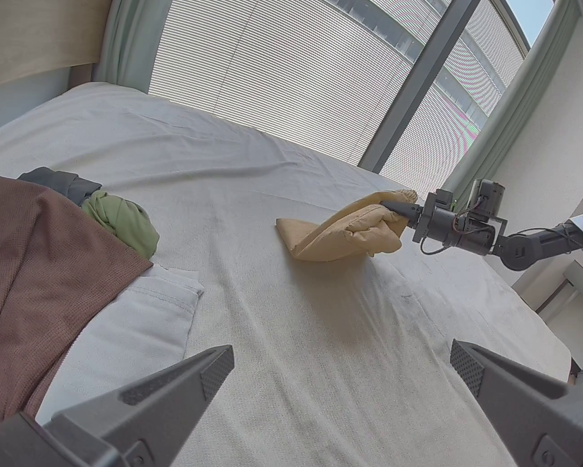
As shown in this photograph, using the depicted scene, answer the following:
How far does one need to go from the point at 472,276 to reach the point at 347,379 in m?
0.733

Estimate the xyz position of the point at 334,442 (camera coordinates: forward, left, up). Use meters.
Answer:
(0.194, -0.035, -0.223)

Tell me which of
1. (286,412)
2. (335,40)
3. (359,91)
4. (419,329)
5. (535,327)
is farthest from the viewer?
(359,91)

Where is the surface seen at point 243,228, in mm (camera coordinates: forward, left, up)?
(435, 88, 10)

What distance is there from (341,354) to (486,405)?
266 millimetres

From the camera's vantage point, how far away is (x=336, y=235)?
0.343 m

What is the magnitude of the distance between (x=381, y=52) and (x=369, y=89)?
0.757 feet

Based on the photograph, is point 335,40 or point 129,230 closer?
point 129,230

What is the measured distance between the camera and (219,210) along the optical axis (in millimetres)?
448

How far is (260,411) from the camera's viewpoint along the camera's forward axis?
207 mm

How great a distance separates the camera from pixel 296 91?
1122mm

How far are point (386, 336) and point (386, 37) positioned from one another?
148.9 cm

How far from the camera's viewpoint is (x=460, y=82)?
1128mm

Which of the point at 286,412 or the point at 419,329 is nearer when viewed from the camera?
the point at 286,412

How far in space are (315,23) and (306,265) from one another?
1.205 m

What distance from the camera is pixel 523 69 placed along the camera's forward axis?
97.7cm

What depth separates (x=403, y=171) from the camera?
1.508 meters

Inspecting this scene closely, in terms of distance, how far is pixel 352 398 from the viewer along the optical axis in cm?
24.4

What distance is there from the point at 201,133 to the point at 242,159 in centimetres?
19.3

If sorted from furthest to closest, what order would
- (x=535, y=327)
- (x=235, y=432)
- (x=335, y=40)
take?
(x=335, y=40) → (x=535, y=327) → (x=235, y=432)

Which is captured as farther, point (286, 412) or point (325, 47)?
point (325, 47)

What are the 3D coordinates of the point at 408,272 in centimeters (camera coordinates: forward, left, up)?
(53.0, -28.8, -9.9)

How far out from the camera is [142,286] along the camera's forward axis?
23.8cm
